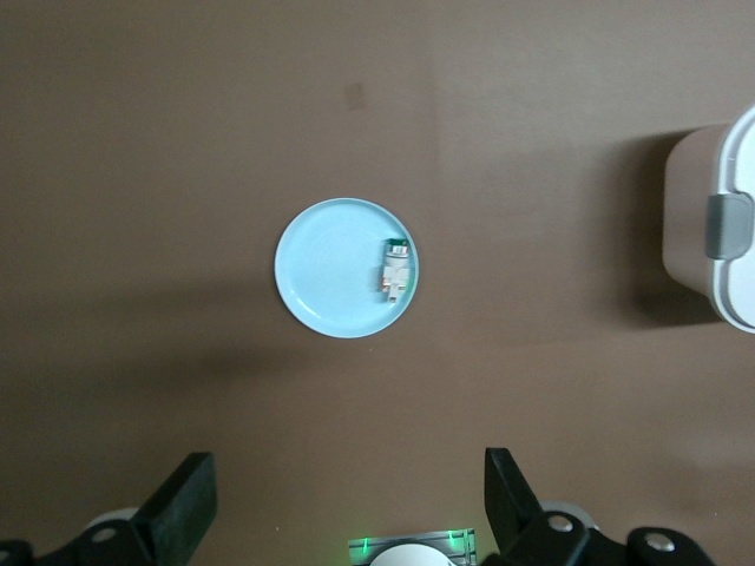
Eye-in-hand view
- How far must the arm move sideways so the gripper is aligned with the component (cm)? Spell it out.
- Three centimetres right
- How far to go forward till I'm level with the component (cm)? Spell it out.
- Forty-two centimetres
